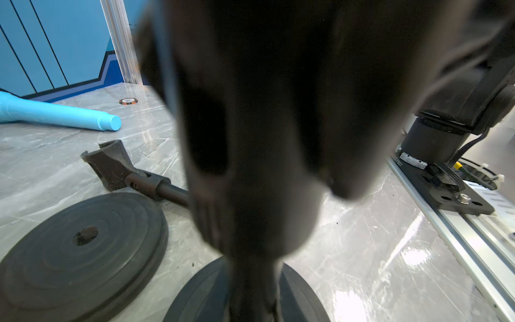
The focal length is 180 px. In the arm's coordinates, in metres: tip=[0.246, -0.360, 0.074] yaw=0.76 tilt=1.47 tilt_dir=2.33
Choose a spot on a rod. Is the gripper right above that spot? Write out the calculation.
Rod: at (170, 192)
Going straight down, the gripper lands at: (247, 313)
Gap right in the picture ≈ -0.084 m
Gap up in the picture ≈ 0.088 m
Picture right, in the arm's axes = (cos(yaw), sin(yaw)) = (cos(0.76), sin(0.76)) = (0.725, 0.689)
Picture up, in the arm's axes = (-sin(yaw), cos(yaw)) = (-0.689, 0.725)
Move = gap right × picture right + gap up × picture up = -0.084 × (0.725, 0.689) + 0.088 × (-0.689, 0.725) = (-0.122, 0.006) m
Goal = tip + move = (0.246, -0.360) + (-0.122, 0.006) = (0.124, -0.354) m
Distance to move = √((-0.122)² + 0.006²) = 0.122 m
Lined up (within 0.02 m)? 0.122 ≥ 0.02, so no
